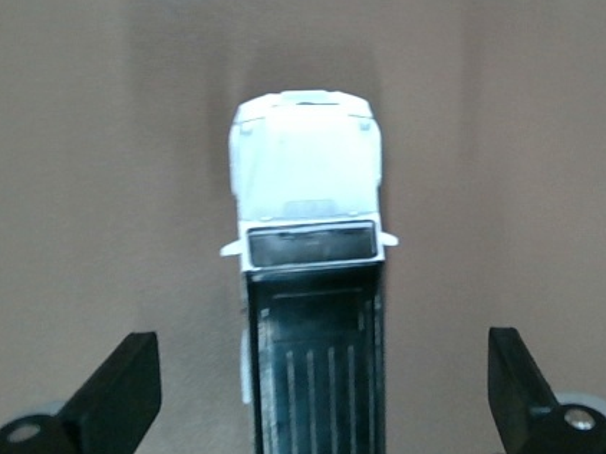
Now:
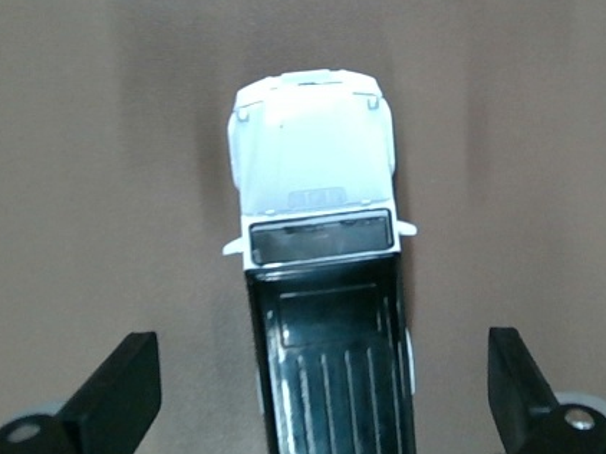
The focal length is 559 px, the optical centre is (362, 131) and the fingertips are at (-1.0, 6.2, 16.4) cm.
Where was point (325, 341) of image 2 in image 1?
[312, 338]
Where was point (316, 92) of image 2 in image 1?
[313, 112]
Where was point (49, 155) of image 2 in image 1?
[53, 152]
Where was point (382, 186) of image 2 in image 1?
[369, 199]
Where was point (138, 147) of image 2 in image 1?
[141, 147]
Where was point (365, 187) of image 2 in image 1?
[353, 200]
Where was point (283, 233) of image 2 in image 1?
[278, 238]
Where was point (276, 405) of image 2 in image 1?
[262, 395]
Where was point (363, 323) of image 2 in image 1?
[346, 323]
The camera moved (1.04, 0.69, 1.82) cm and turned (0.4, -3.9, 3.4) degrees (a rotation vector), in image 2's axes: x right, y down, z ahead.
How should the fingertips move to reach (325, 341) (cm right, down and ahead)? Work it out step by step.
In image 1: (312, 338)
Lens distortion: small
Corrected for the turn = (312, 338) rotated by (-0.4, 3.9, -3.4) degrees = (363, 343)
Parallax in x = 363 - 325 = 38 px
Pixels from centre = 363 - 362 = 1 px
Depth = (focal length * move right - pixels from centre * move ahead) / parallax = (559 * 1.04 - 1 * 1.82) / 38 = (581.36 - 1.82) / 38 = 579.54 / 38 = 15.3 cm
Right of the camera = (x - centre x) * depth / focal length = (325 - 362) * 15.3 / 559 = -1.0 cm
Down from the camera = (y - centre y) * depth / focal length = (341 - 131) * 15.3 / 559 = 5.7 cm
From the fingertips = (right, down, depth) - fingertips = (-1.0, 5.7, 15.3) - (-1.0, 6.2, 16.4) = (0.0, -0.5, -1.1) cm
Would the fingertips close on that exact spot? yes
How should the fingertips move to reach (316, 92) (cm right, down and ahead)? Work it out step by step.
In image 1: (313, 112)
Lens distortion: small
Corrected for the turn = (313, 112) rotated by (-0.4, 3.9, -3.4) degrees = (350, 118)
Parallax in x = 350 - 316 = 34 px
Pixels from centre = 350 - 362 = -12 px
Depth = (focal length * move right - pixels from centre * move ahead) / parallax = (559 * 1.04 - (-12) * 1.82) / 34 = (581.36 - (-21.84)) / 34 = 603.2 / 34 = 17.7 cm
Right of the camera = (x - centre x) * depth / focal length = (316 - 362) * 17.7 / 559 = -1.5 cm
Down from the camera = (y - centre y) * depth / focal length = (92 - 131) * 17.7 / 559 = -1.2 cm
From the fingertips = (right, down, depth) - fingertips = (-1.5, -1.2, 17.7) - (-1.0, 6.2, 16.4) = (-0.5, -7.4, 1.3) cm
Would the fingertips close on that exact spot? no
